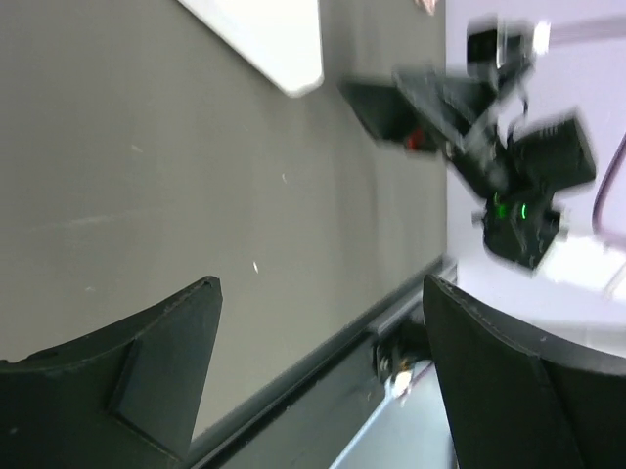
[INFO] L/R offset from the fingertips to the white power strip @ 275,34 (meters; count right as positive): -0.035
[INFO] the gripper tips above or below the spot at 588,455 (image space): above
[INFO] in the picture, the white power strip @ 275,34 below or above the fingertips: above
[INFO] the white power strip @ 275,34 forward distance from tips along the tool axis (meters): 0.215
